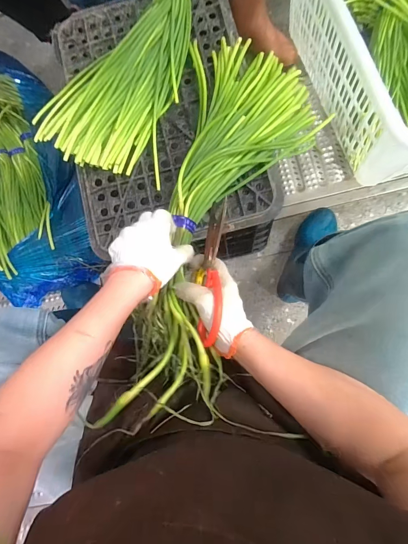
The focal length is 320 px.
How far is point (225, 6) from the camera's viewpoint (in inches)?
22.40

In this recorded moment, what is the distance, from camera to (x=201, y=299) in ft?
1.291

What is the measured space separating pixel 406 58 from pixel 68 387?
0.922 meters

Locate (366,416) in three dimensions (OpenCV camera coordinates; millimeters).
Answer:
(150, 134, 291)

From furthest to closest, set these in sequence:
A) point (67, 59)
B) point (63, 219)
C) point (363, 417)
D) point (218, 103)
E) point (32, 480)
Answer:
point (63, 219)
point (67, 59)
point (218, 103)
point (363, 417)
point (32, 480)

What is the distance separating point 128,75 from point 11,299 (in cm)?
58.4

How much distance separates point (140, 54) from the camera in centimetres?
53.7

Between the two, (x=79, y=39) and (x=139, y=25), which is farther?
(x=79, y=39)

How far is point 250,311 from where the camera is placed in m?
0.760

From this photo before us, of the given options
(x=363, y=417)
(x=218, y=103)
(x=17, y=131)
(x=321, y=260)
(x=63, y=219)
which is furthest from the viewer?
(x=17, y=131)

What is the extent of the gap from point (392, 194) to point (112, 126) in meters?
0.650

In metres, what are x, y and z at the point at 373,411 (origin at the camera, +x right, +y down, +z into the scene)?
(0.157, 0.129, 0.291)

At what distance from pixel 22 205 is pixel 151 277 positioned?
0.621 m

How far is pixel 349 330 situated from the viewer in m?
0.340

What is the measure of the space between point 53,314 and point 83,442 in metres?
0.179

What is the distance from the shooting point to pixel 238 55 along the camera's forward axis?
1.787 feet

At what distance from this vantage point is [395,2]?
0.684 m

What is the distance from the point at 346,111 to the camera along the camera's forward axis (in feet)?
2.187

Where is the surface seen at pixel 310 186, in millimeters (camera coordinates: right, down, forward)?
(262, -211, 779)

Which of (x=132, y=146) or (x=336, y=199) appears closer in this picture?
(x=132, y=146)

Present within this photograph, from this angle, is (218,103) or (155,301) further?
(218,103)

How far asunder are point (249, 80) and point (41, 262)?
596 millimetres

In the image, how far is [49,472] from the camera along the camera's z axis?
36.6 centimetres
